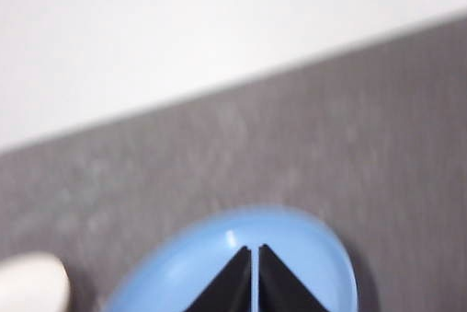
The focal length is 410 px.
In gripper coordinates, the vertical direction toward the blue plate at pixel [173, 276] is down.
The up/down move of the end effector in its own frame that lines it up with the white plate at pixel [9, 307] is 21.3 cm down.
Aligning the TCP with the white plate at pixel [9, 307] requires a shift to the left.
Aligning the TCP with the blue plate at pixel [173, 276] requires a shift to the left.
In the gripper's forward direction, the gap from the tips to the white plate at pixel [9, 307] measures 22.6 cm.
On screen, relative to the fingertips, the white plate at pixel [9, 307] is lower.
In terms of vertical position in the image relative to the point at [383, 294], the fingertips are further up.
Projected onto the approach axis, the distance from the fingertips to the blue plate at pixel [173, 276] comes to 19.3 cm.
